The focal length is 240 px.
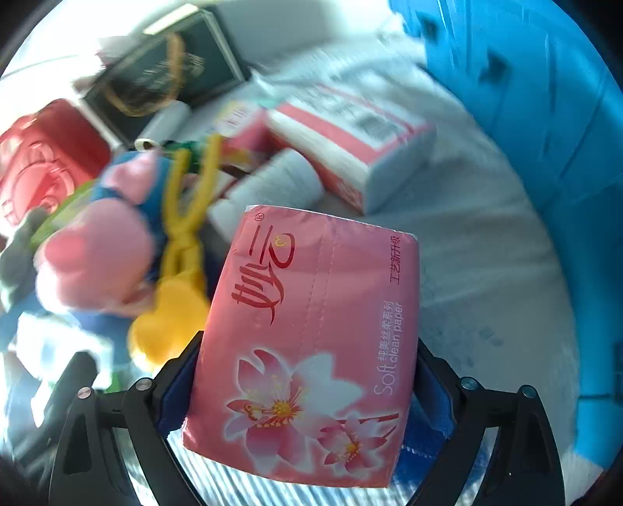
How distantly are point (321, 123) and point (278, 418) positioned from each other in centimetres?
18.5

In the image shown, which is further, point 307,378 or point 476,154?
point 476,154

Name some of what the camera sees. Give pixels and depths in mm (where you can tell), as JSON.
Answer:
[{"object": "tissue pack", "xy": [311, 342], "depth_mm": 87}, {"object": "crate", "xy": [545, 116]}]

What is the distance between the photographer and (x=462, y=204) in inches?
6.35

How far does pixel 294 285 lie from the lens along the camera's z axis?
0.318 ft

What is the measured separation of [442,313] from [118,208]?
9.66 inches

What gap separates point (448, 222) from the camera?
0.16m

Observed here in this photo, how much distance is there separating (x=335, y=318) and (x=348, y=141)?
4.74 inches

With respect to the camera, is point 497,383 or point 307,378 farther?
point 497,383

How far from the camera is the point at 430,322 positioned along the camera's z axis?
0.14 meters

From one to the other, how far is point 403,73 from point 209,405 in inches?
16.01

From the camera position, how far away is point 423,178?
176 mm

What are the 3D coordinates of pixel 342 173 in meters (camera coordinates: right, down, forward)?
(0.024, -0.062, 0.150)

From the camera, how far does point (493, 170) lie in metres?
0.16

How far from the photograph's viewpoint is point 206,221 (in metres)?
0.17

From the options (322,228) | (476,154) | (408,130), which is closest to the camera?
(322,228)

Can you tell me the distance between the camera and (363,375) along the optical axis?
82 mm

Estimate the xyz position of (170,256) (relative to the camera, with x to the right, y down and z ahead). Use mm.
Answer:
(-101, -7, 158)
